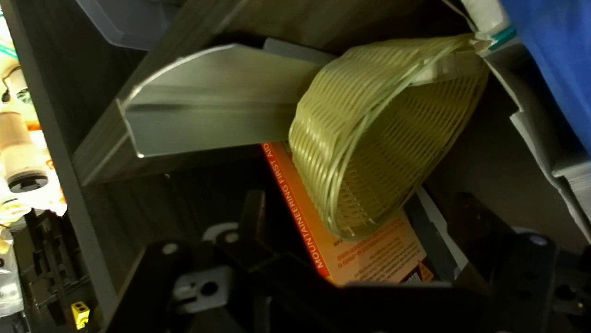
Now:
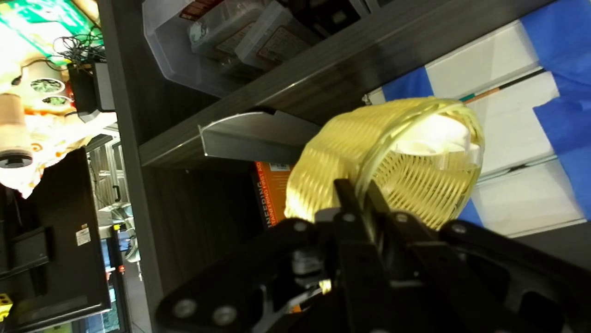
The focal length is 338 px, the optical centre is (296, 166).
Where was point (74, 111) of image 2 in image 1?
hidden
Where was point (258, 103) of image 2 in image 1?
[218, 29]
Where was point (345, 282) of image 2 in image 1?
on the gripper
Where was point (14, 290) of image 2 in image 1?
[88, 297]
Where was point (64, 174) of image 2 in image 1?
hidden
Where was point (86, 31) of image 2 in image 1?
hidden
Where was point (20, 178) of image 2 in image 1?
[46, 198]
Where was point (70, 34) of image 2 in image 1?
hidden
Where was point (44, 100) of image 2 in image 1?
hidden
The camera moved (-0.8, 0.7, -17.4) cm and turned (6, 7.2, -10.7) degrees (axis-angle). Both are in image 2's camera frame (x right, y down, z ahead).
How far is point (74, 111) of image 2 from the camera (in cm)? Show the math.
Match in image 1: hidden, so can't triangulate
Depth by eye ≈ 118.3 cm
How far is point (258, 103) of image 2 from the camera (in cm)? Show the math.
Match in image 1: (218, 29)
Lens distortion: small
With the camera's turn undone = (218, 29) rotated by (-6, -7.2, 10.7) degrees = (200, 49)
Disparity in x = 200 − 258 = -58 px
Pixels from centre = 200 − 296 = -96 px
Depth = (focal length × move right − pixels from centre × move ahead) ÷ disparity = (338 × (-0.8) − (-96) × (-17.4)) ÷ (-58) = (-270.4 − 1670.4) ÷ (-58) = -1940.8 ÷ (-58) = 33.5 cm
